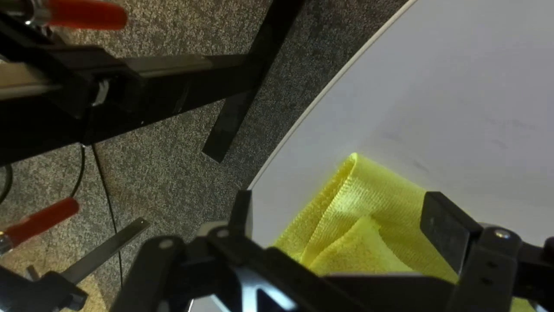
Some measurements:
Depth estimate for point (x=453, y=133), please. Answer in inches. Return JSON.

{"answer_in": 7.2}

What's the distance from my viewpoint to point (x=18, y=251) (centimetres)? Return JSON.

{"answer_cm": 170.3}

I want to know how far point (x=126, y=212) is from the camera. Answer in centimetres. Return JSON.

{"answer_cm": 135.5}

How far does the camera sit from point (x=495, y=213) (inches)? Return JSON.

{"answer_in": 7.6}

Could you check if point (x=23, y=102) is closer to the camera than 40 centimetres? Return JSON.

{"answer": true}

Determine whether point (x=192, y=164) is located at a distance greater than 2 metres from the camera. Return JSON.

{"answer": false}

